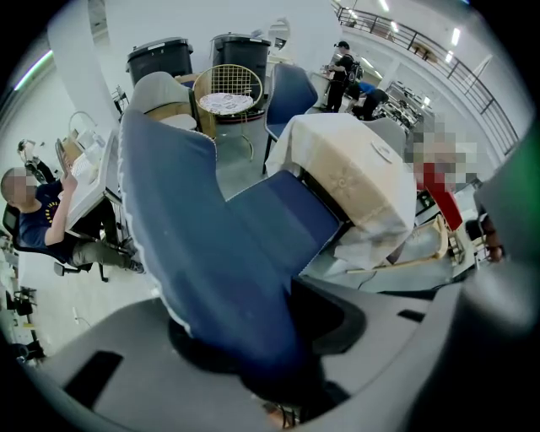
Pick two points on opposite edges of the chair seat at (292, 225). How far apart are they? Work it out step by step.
True span: about 36.6 cm
Opposite edges: (259, 183), (316, 255)
Apparent span = sqrt((316 - 259)^2 + (255 - 183)^2) = 92 px
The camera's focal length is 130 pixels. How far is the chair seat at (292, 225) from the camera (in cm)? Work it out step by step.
Depth = focal length * true span / apparent span = 130 * 36.6 / 92 = 51.7 cm
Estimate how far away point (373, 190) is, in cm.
34.2
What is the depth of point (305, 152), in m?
0.483
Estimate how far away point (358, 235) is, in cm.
49.0
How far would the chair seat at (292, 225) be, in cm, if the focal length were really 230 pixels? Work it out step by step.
Depth = focal length * true span / apparent span = 230 * 36.6 / 92 = 91.5 cm
